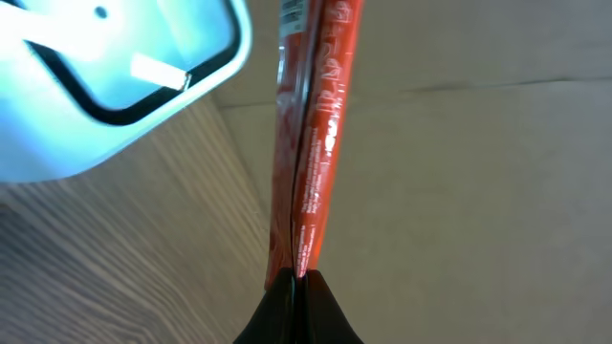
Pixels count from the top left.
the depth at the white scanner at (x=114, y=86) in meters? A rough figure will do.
The depth is 0.12 m.
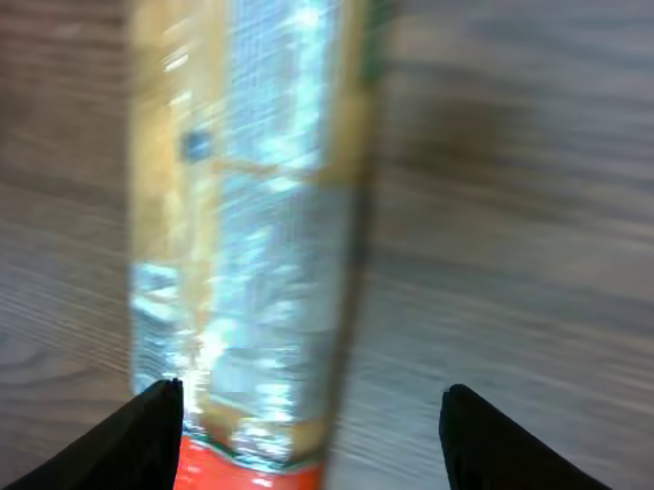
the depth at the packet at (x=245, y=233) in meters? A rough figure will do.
The depth is 0.13 m.
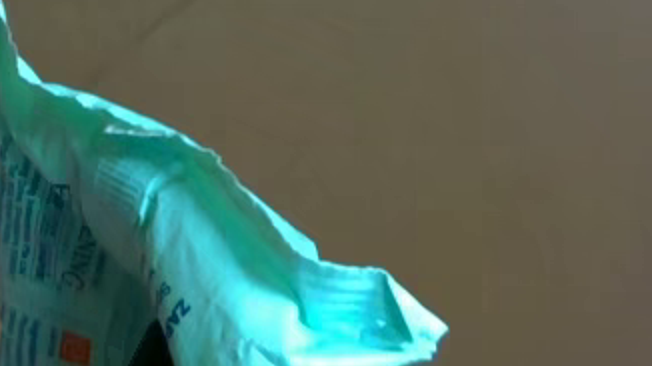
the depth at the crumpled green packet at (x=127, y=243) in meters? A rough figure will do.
The depth is 0.09 m.
